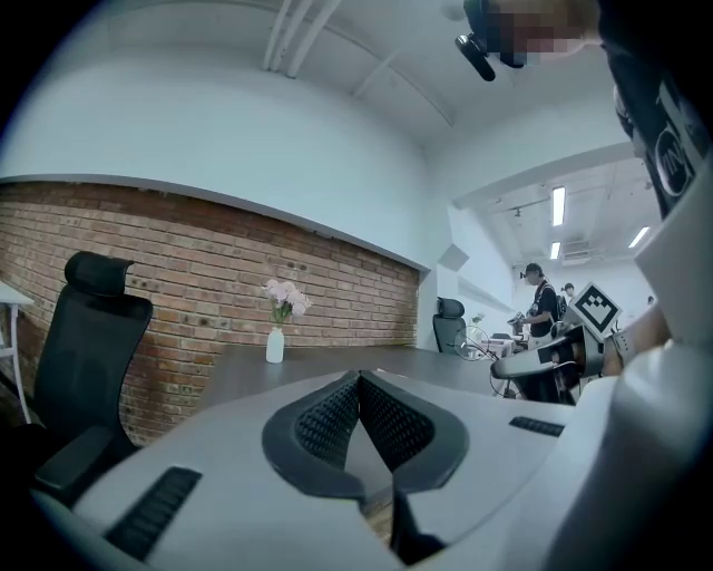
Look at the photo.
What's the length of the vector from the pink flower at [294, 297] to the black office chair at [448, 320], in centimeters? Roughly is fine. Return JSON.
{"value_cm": 119}
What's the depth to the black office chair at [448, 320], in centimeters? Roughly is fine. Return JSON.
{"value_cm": 123}
